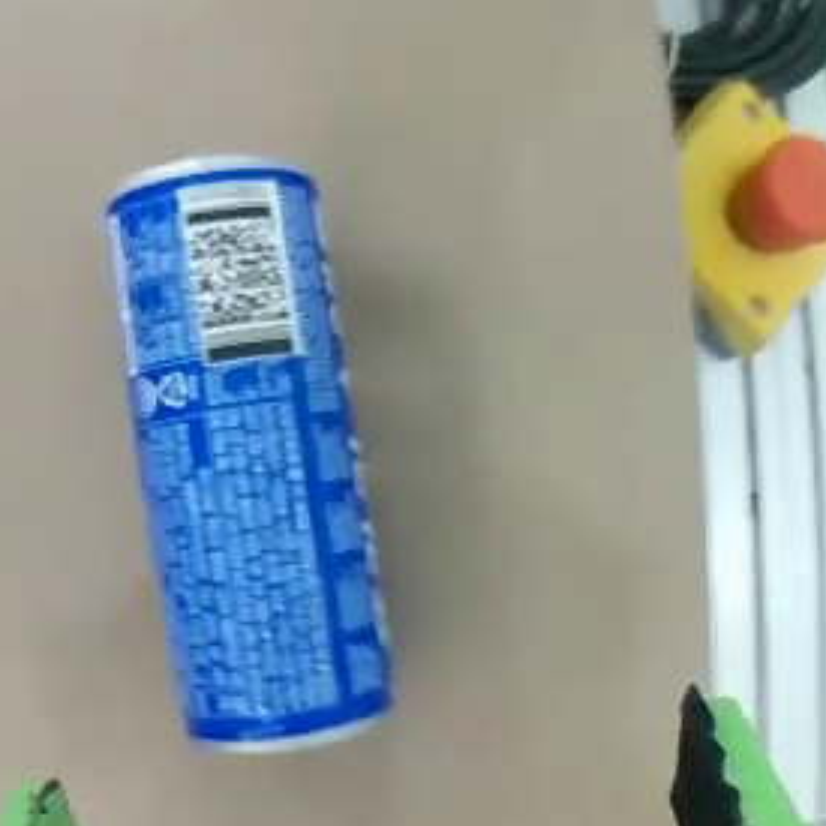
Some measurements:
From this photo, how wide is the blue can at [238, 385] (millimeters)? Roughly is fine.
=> 49 millimeters.
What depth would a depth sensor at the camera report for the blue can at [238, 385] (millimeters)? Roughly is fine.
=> 234 millimeters.
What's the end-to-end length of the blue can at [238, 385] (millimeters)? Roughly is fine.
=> 131 millimeters.
